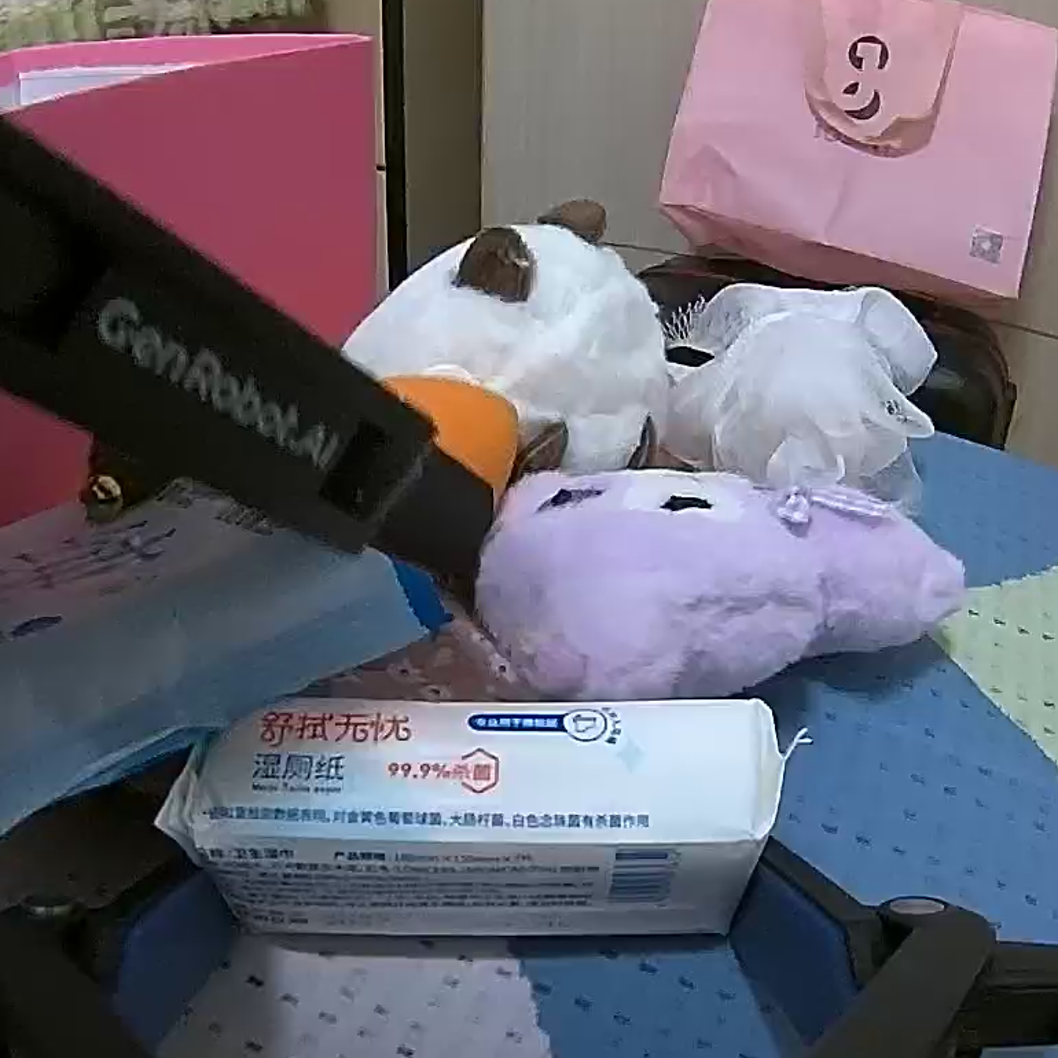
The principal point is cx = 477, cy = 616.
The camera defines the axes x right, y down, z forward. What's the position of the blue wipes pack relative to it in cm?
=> (-5.7, 0.2, 13.7)
